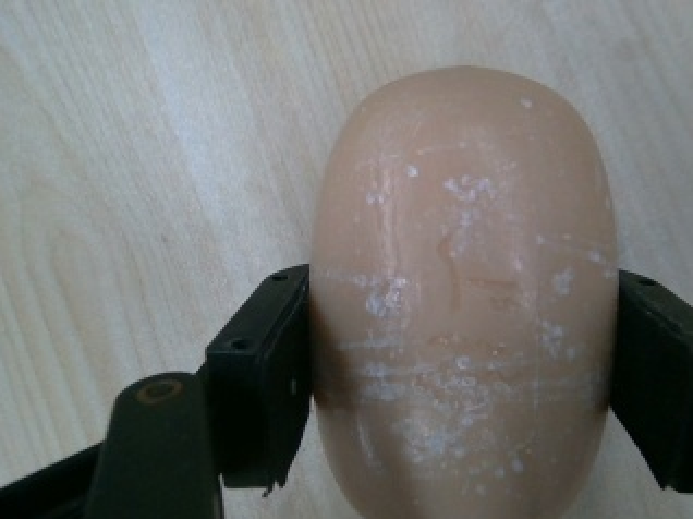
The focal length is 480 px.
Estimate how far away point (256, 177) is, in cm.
11.3
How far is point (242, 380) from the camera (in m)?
0.064
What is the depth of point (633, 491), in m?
0.114
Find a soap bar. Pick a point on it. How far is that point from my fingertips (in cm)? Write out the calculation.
Where the fingertips would meet: pixel (446, 289), depth: about 11.2 cm
Soap bar: pixel (465, 269), depth: about 7.0 cm
Forward = object depth - fingertip depth = 7.0 - 11.2 = -4.2 cm
Right of the fingertips: about -0.1 cm
Down from the fingertips: about -0.5 cm
Distance = sqrt(forward^2 + right^2 + down^2) = sqrt((-4.2)^2 + (-0.1)^2 + (-0.5)^2) = 4.2 cm
